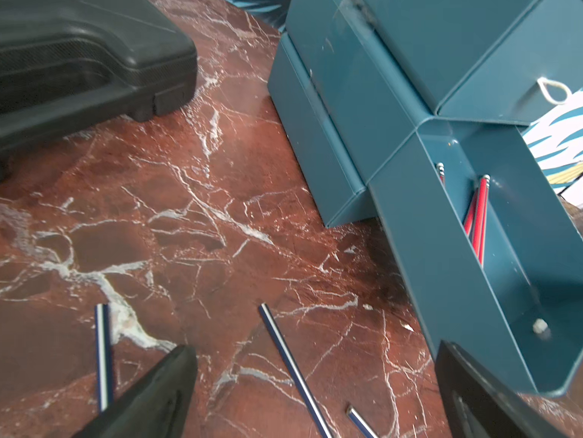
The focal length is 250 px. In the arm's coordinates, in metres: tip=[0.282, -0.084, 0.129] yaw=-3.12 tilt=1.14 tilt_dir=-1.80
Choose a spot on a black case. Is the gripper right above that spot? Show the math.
Black case: at (70, 55)
Going straight down, the gripper lands at: (239, 375)
Gap right in the image: about -0.168 m
Gap up in the image: about 0.187 m
Image right, in the arm's axes = (cos(yaw), sin(yaw)) = (cos(-3.12), sin(-3.12)) = (-1.000, -0.022)
Image up, in the arm's axes = (-sin(yaw), cos(yaw)) = (0.022, -1.000)
Move = gap right * image right + gap up * image up = -0.168 * (-1.000, -0.022) + 0.187 * (0.022, -1.000) = (0.172, -0.183) m
Target = tip + move = (0.282, -0.084) + (0.172, -0.183) = (0.454, -0.267) m
Distance to move = sqrt(0.172^2 + (-0.183)^2) = 0.251 m
Lined up (within 0.02 m)? 0.251 >= 0.02, so no
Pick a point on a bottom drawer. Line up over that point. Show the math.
Bottom drawer: at (337, 189)
Going straight down, the gripper lands at: (239, 375)
Gap right in the image: about 0.057 m
Gap up in the image: about 0.140 m
Image right, in the arm's axes = (cos(yaw), sin(yaw)) = (cos(-3.12), sin(-3.12)) = (-1.000, -0.022)
Image up, in the arm's axes = (-sin(yaw), cos(yaw)) = (0.022, -1.000)
Move = gap right * image right + gap up * image up = 0.057 * (-1.000, -0.022) + 0.140 * (0.022, -1.000) = (-0.054, -0.141) m
Target = tip + move = (0.282, -0.084) + (-0.054, -0.141) = (0.228, -0.225) m
Distance to move = sqrt((-0.054)^2 + (-0.141)^2) = 0.151 m
Lined up before moving (within 0.02 m)? 0.151 >= 0.02, so no
